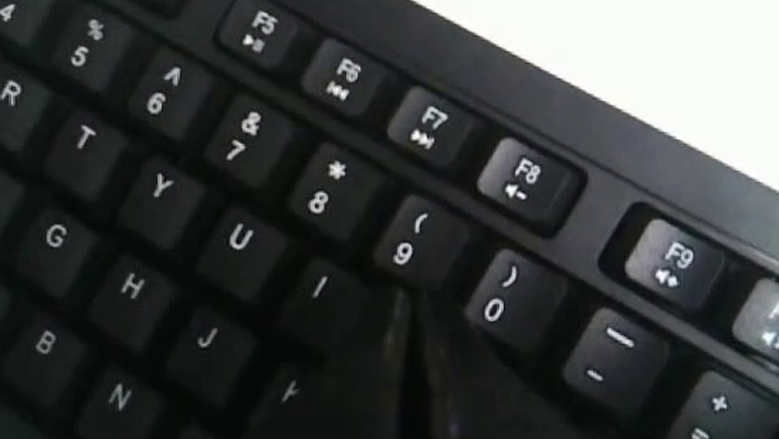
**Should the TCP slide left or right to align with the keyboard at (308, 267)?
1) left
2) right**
1

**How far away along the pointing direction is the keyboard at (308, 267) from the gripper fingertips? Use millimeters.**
15 mm

